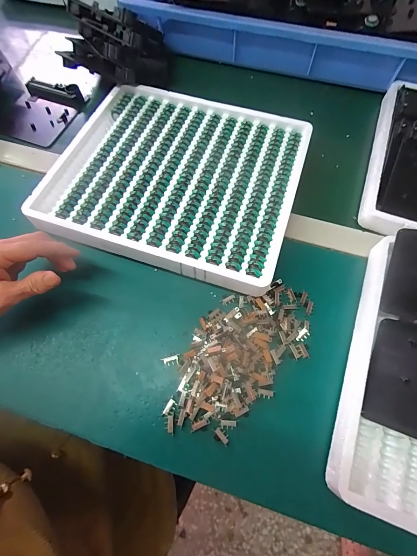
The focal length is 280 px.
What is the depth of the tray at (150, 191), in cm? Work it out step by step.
Edge pixels: (22, 205), (275, 272)
Actual size ≈ 36.6 cm
Apparent size = √((275 - 22)² + (272 - 205)²) = 262 px
Depth = focal length · actual size / apparent size = 280 · 36.6 / 262 = 39.1 cm
